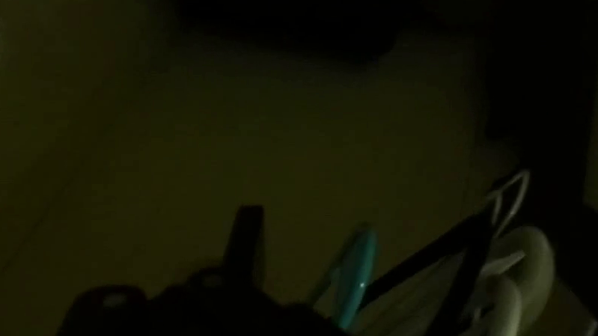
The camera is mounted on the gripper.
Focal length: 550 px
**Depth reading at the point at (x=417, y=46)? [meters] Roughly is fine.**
1.09

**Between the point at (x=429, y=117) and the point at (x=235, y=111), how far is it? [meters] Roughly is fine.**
0.36

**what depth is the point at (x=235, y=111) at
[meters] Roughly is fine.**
1.04

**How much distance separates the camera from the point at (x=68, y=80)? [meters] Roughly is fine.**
0.93

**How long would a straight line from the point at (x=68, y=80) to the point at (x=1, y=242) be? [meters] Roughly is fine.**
0.28

